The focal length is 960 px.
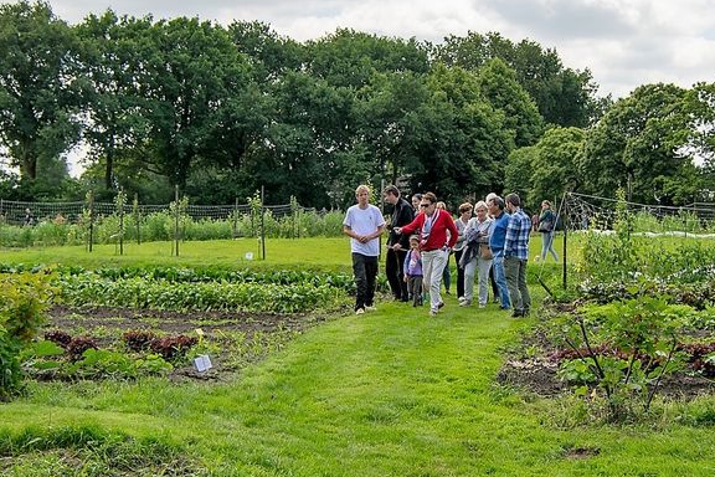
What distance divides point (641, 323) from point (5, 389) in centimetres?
569

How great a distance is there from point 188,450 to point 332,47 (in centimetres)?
5983

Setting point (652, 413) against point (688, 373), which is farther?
point (688, 373)

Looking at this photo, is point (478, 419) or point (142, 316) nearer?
point (478, 419)

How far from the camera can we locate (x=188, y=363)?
34.3 ft

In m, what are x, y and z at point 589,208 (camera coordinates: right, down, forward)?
(5.13, -0.67, 20.94)

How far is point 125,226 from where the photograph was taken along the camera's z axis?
33519mm

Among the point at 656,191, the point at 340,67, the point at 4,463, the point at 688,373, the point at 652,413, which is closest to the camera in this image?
the point at 4,463

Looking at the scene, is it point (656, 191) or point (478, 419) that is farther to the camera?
point (656, 191)

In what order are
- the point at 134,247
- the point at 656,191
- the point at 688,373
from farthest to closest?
the point at 656,191, the point at 134,247, the point at 688,373

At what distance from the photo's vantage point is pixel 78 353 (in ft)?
34.3

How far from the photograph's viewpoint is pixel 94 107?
52730 millimetres

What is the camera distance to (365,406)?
8.39m

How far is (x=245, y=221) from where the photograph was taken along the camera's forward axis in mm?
34719

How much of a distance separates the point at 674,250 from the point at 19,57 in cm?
4300

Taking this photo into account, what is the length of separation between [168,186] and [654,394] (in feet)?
165

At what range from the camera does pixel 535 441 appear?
7.23m

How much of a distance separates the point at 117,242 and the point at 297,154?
23.0m

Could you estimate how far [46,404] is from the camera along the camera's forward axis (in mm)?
8506

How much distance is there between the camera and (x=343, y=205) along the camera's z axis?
50.2 metres

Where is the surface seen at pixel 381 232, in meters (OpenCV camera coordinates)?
(0.37, -0.08, 14.18)

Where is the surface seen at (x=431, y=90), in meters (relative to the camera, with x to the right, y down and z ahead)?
(4.62, -9.20, 59.35)

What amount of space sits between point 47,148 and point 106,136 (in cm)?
339
